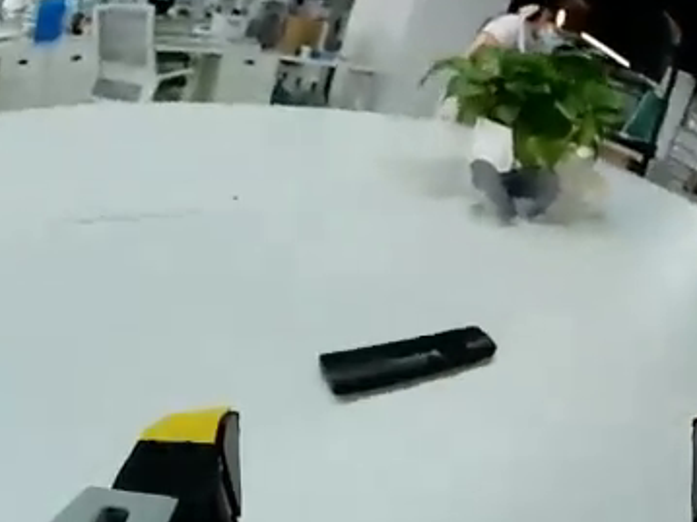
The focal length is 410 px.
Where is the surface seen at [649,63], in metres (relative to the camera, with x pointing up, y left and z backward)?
(0.957, -1.394, -1.404)

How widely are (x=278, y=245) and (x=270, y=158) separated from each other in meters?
0.293

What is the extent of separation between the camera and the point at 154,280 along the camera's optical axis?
1.192 ft

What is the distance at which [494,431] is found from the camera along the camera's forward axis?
0.272m

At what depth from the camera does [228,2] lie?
16.673ft

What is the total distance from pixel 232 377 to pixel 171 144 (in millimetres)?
529

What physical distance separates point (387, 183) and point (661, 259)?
21.09 inches

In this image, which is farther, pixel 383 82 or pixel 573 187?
pixel 383 82

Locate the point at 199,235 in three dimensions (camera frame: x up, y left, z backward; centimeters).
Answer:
(2.4, 17.1, -44.3)

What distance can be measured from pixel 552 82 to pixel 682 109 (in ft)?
17.628

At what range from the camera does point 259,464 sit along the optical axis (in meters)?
0.231

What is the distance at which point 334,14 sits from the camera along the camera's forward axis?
5213mm

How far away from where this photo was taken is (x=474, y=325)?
0.385m

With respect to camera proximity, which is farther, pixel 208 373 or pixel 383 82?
pixel 383 82

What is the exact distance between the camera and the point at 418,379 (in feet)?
1.030

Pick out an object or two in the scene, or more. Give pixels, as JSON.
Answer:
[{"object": "table", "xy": [121, 295]}]

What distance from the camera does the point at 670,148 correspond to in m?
4.057

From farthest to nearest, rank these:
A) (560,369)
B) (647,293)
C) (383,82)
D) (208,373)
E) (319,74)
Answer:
(319,74)
(383,82)
(647,293)
(560,369)
(208,373)
